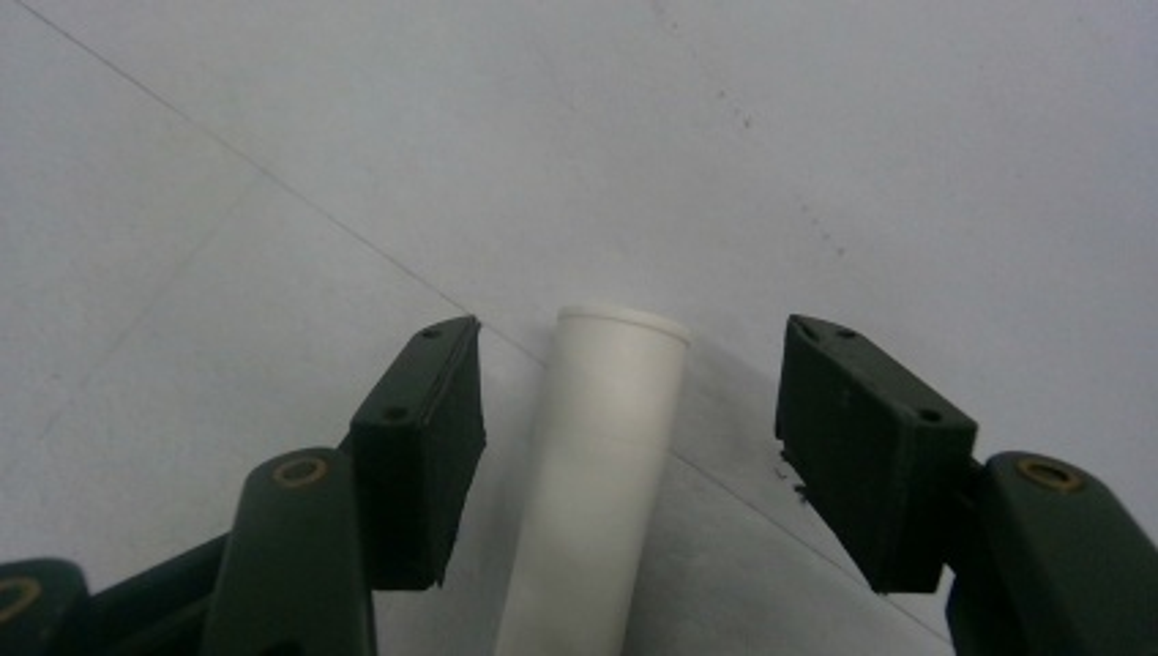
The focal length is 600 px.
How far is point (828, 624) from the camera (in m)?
0.112
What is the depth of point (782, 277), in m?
0.125
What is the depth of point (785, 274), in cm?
12.5
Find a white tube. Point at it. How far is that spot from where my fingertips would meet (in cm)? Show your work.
Where the fingertips would meet: pixel (624, 361), depth ≈ 11.2 cm
White tube: pixel (615, 348), depth ≈ 9.8 cm
Forward = object depth − fingertip depth = 9.8 − 11.2 = -1.4 cm
Right of the fingertips ≈ -0.3 cm
Down from the fingertips ≈ -0.3 cm
Straight-line distance = √(forward² + right² + down²) = √((-1.4)² + (-0.3)² + (-0.3)²) = 1.5 cm
